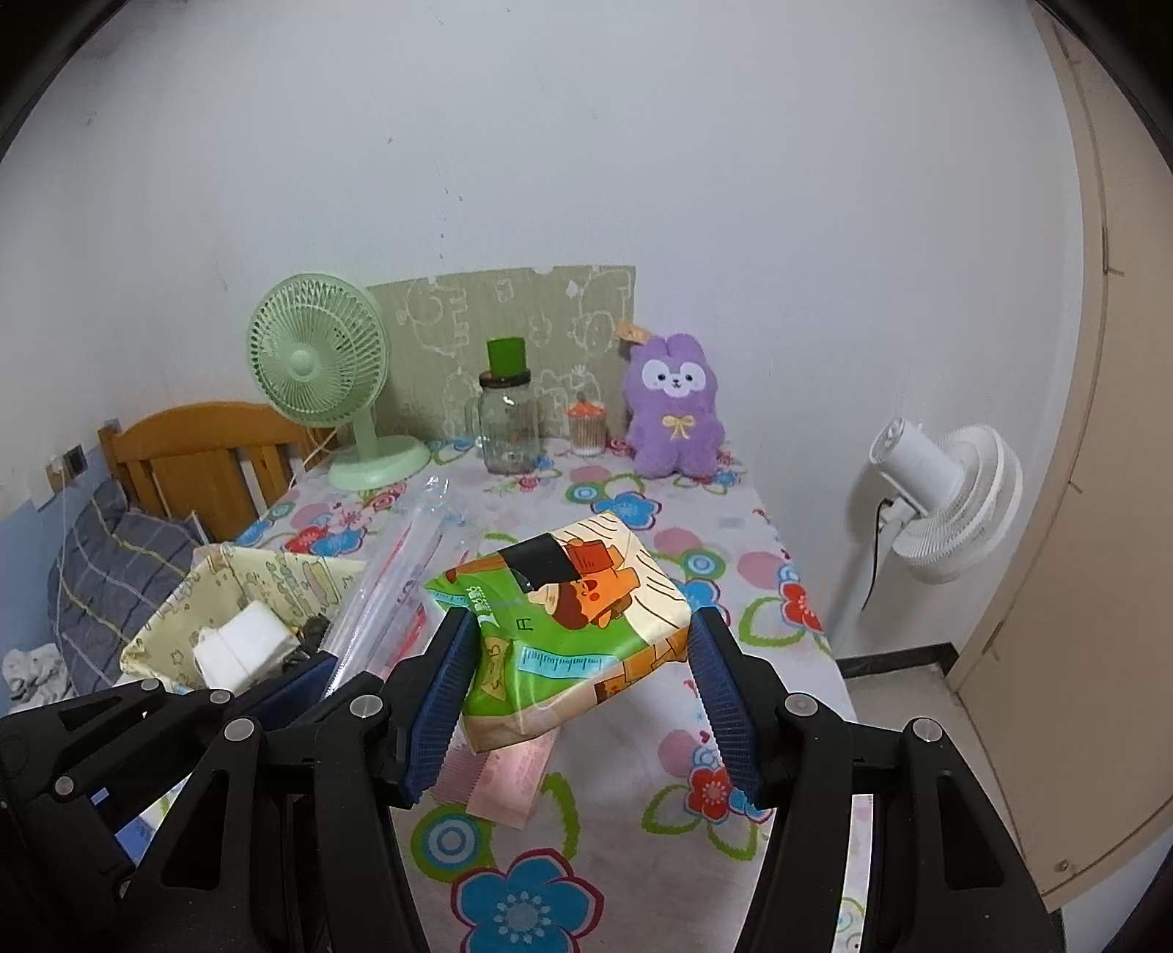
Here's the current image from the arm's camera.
Question: Suppose someone at the camera is told the white fan is rightward of the purple plush bunny. Were they told the truth?
Answer: yes

Question: Seen from the camera, does reaching the colourful cartoon-printed tissue pack from its left put the hand between the white fan and the colourful cartoon-printed tissue pack?
Answer: no

Question: Which of the colourful cartoon-printed tissue pack or the purple plush bunny would a ball rolled straight from the camera at constant speed hit first, if aimed at each in turn?
Answer: the colourful cartoon-printed tissue pack

Question: With fake shallow focus locked on the nearest part of the scene, which of the colourful cartoon-printed tissue pack or the white fan would look crisper?
Answer: the colourful cartoon-printed tissue pack

